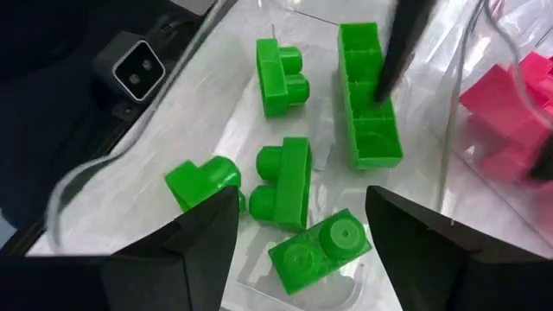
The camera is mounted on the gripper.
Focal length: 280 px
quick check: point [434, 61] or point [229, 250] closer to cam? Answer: Point [229, 250]
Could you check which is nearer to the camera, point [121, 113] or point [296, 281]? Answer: Point [296, 281]
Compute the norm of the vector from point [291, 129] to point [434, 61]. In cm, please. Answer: 15.6 centimeters
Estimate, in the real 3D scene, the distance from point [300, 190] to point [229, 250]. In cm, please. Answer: 9.9 centimeters
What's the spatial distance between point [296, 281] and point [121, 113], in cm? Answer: 22.4 centimeters
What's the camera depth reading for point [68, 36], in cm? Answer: 32.4 centimeters
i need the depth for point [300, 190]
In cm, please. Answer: 18.3 centimeters
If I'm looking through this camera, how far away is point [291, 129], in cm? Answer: 25.3 centimeters
